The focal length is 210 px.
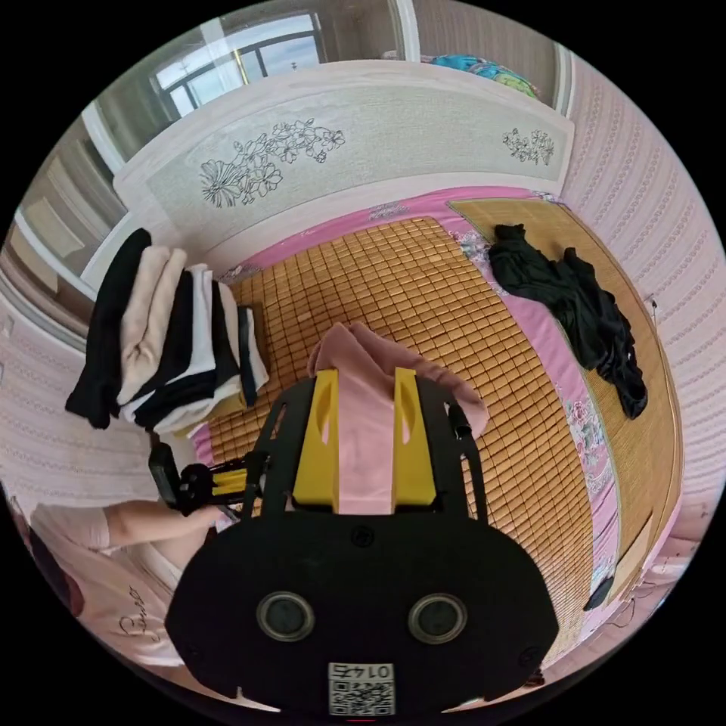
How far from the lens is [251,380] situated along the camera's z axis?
393 millimetres

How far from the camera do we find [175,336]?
23.8 cm

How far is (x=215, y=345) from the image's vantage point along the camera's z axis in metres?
0.30
